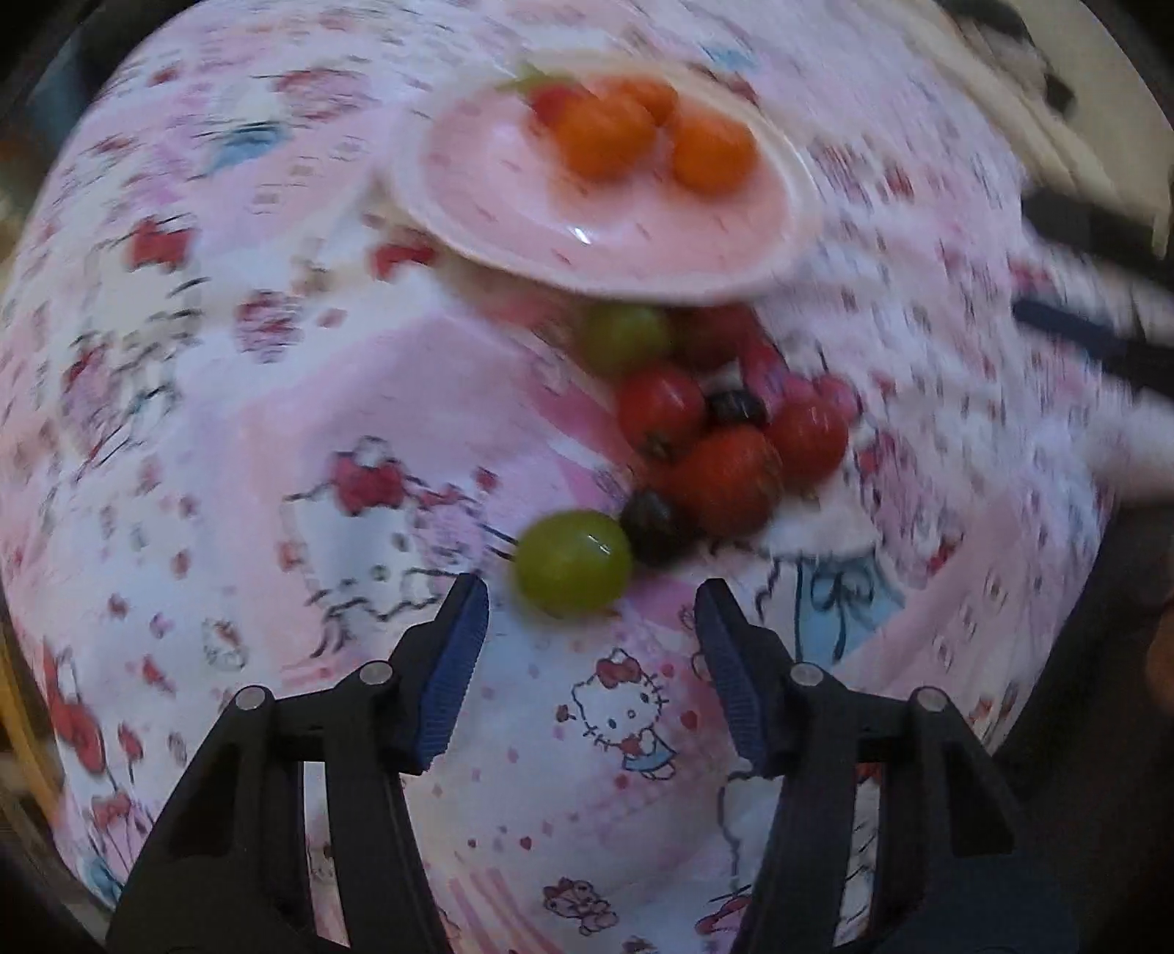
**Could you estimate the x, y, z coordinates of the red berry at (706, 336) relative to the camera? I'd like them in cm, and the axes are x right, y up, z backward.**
(4.0, 4.6, -14.6)

